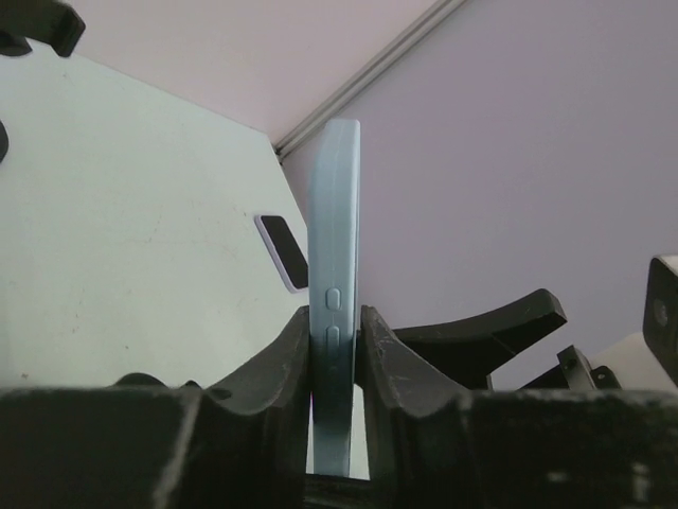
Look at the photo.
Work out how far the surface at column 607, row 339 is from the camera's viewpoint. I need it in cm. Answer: 63.5 centimetres
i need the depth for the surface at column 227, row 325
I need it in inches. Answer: 21.5 inches
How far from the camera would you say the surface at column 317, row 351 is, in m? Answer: 0.117 metres
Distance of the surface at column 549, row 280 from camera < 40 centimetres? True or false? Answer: False
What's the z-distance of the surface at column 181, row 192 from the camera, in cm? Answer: 60.8 centimetres
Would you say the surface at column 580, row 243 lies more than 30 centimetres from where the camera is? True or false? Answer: True
